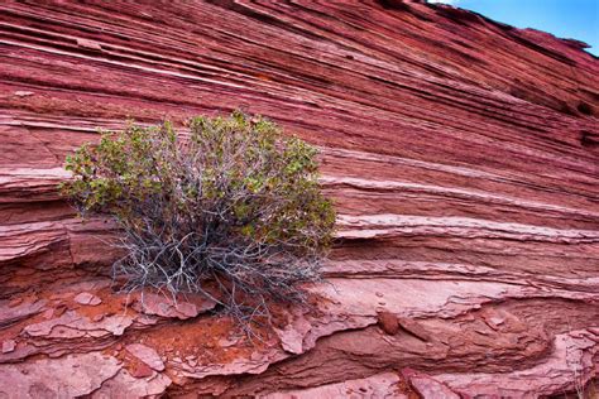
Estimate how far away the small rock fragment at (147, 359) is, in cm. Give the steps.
Edge pixels: (129, 344), (164, 368)
Actual size ≈ 31.6 cm
Apparent size = √((164 - 129)² + (368 - 344)²) = 42 px
Focal length ≈ 450 px
Distance = focal length × actual size / apparent size = 450 × 31.6 / 42 = 338.6 cm
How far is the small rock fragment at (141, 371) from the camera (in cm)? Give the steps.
Edge pixels: (131, 370), (153, 370)
Actual size ≈ 16.1 cm
Apparent size = 153 - 131 = 22 px
Distance = focal length × actual size / apparent size = 450 × 16.1 / 22 = 329.3 cm
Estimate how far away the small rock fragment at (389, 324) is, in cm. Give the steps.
Edge pixels: (388, 311), (388, 334)
Actual size ≈ 23.2 cm
Apparent size = 334 - 311 = 23 px
Distance = focal length × actual size / apparent size = 450 × 23.2 / 23 = 453.9 cm
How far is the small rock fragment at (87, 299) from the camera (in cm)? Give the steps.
Edge pixels: (74, 296), (102, 301)
Actual size ≈ 22.4 cm
Apparent size = √((102 - 74)² + (301 - 296)²) = 28 px
Distance = focal length × actual size / apparent size = 450 × 22.4 / 28 = 360.0 cm
